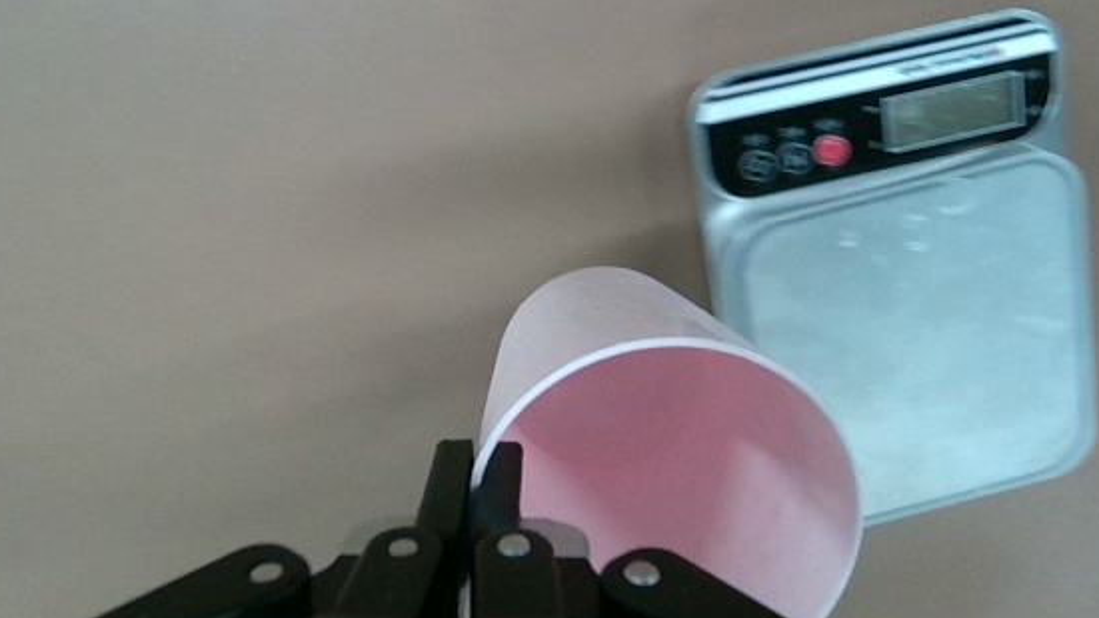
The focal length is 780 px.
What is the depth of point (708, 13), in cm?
29.9
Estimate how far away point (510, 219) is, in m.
0.314
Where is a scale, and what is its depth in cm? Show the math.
Position in the image: (894, 207)
Edge pixels: (715, 304), (1087, 242)
Apparent size = sqrt((1087 - 715)**2 + (304 - 242)**2) = 377 px
Real size ~ 14.7 cm
Distance from the camera = focal length * real size / apparent size = 780 * 14.7 / 377 = 30.4 cm
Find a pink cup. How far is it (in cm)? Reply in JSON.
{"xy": [664, 437], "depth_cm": 23.7}
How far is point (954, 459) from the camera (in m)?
0.328
